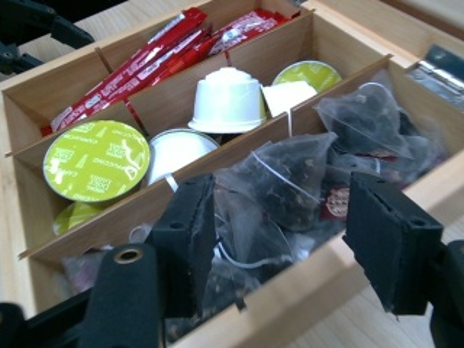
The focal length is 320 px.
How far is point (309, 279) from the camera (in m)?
0.113
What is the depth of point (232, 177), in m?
0.147
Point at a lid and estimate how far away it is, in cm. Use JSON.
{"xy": [97, 155], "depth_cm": 16.9}
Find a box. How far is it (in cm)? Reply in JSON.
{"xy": [337, 34], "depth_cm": 20.4}
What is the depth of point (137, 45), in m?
0.235
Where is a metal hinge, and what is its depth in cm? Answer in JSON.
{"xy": [461, 83], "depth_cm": 15.9}
